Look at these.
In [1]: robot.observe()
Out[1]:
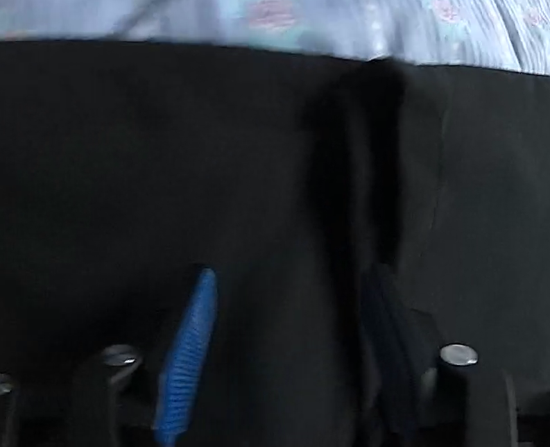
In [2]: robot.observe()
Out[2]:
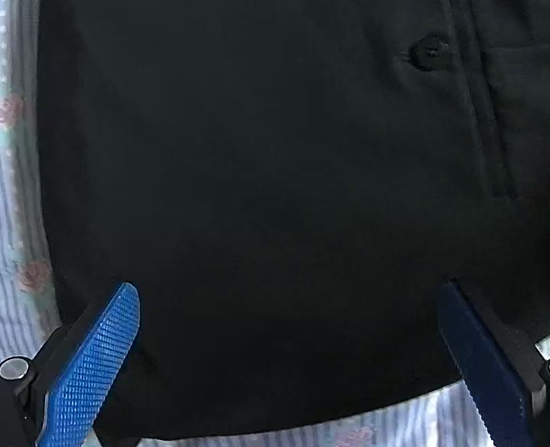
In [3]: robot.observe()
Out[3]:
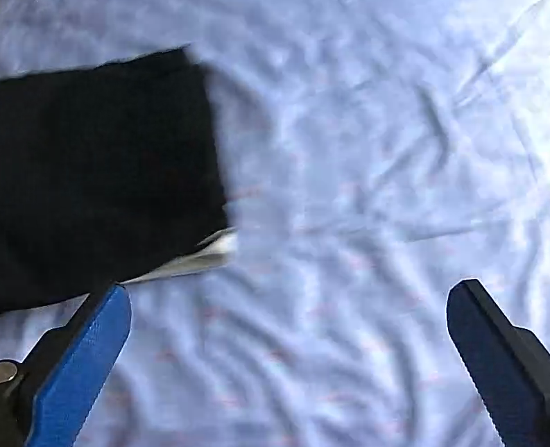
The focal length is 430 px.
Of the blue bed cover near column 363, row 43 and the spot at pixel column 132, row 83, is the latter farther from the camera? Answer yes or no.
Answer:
No.
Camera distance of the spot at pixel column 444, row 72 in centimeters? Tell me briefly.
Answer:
Around 56.6 cm.
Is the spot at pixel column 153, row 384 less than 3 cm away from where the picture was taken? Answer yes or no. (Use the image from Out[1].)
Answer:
No.
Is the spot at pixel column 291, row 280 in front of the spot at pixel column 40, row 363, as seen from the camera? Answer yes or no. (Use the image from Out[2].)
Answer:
No.
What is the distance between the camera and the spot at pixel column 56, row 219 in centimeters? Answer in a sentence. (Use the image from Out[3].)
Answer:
It's roughly 40.1 cm from the lens.
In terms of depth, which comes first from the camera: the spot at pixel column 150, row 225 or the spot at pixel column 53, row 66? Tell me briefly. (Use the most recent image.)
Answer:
The spot at pixel column 150, row 225, I think.
